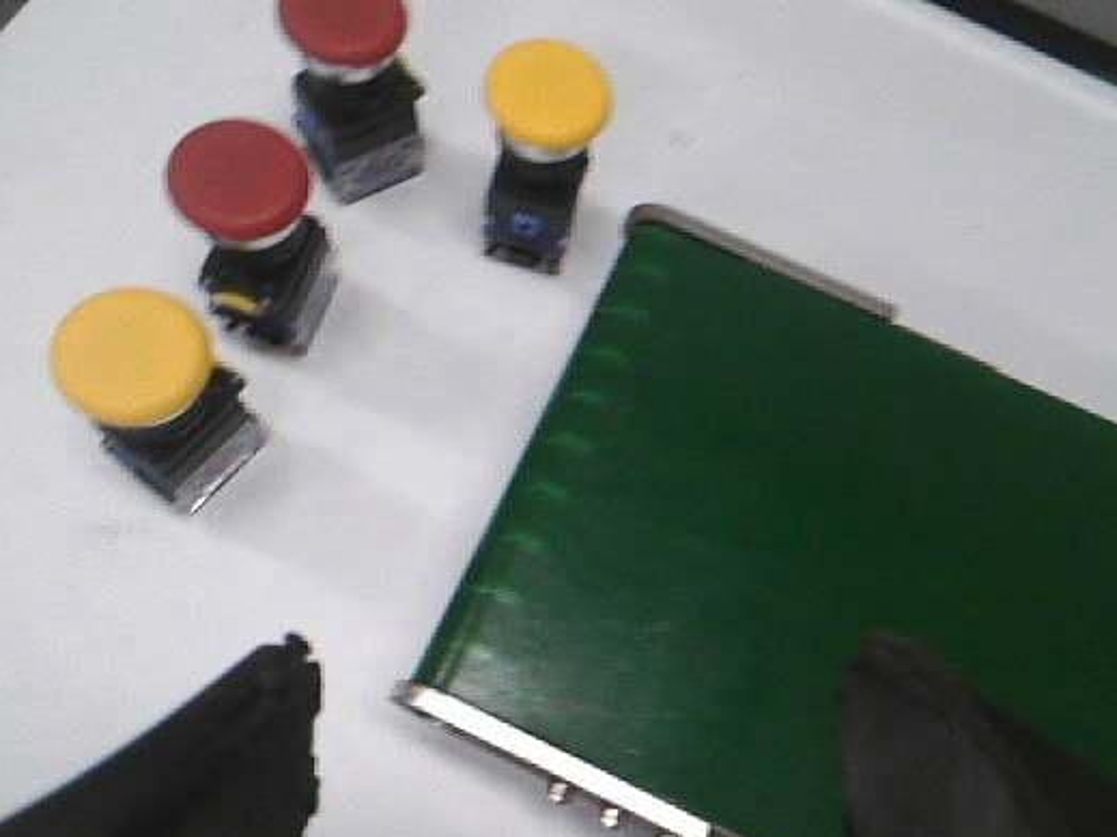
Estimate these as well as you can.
### In the picture, does the path from the red button located at (235, 173) to the yellow button located at (132, 349) go down or up?
Down.

### Does the red button located at (235, 173) measure narrower than 0.08 metres?
Yes.

### If the camera stays put, does the yellow button located at (132, 349) need to go right or left to end up horizontally centred?
Right.

